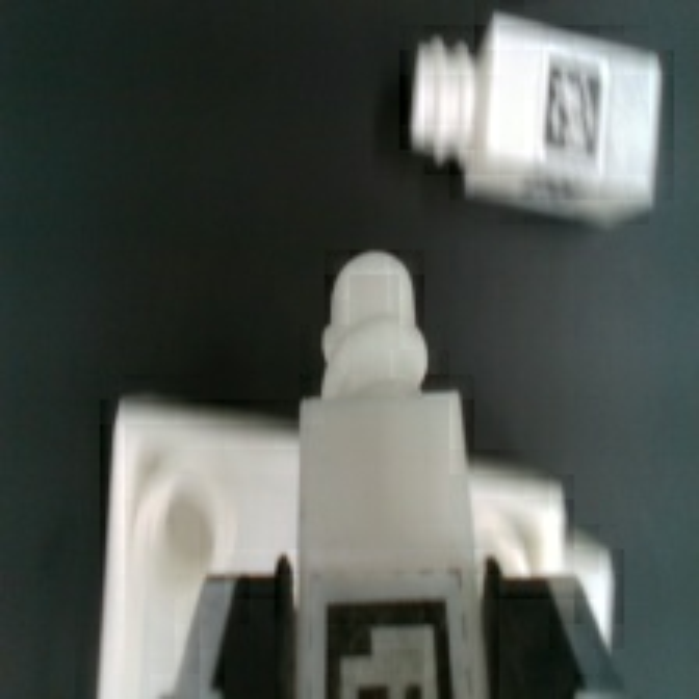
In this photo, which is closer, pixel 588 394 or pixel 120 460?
pixel 120 460

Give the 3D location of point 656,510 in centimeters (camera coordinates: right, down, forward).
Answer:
(13.1, 4.1, 21.5)

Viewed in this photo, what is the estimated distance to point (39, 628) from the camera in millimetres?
205

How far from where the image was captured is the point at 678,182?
0.22 m

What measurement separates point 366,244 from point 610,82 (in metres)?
0.10

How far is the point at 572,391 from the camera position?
0.699 ft

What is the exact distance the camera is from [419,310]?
0.691ft

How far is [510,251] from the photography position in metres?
0.21

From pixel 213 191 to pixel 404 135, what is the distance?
8.2cm

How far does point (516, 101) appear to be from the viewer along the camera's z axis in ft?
0.63

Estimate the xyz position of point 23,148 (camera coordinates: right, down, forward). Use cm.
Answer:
(-13.7, -4.6, 20.5)

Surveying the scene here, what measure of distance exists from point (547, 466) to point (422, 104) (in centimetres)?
10.1

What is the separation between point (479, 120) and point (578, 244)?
2.26 inches

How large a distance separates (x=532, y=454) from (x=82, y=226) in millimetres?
197

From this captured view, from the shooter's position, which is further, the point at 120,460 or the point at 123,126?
the point at 123,126

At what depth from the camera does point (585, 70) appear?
194 millimetres

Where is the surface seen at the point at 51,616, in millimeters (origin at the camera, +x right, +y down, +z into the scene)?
(-126, 64, 205)

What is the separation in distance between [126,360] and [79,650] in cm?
7.0

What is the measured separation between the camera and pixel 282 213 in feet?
0.69

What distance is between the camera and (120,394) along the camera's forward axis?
206mm
